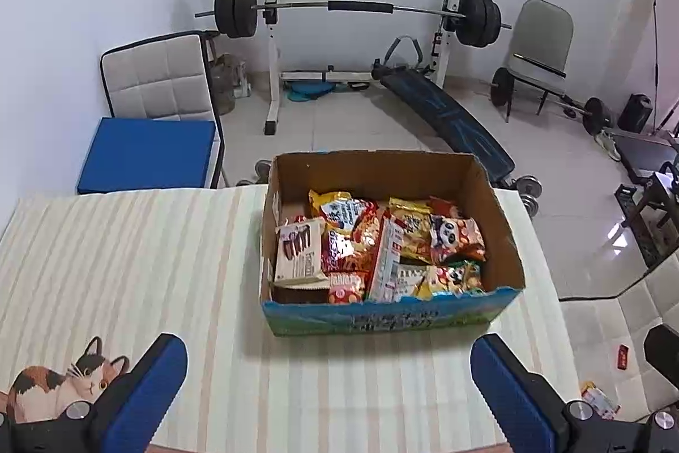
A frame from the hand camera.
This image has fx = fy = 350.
more distant of the candy bag at x=455, y=236 / the cardboard box = cardboard box
sensor-to-striped cream cloth distance (meters) = 0.517
object width the candy bag at x=455, y=236 (meters) = 0.056
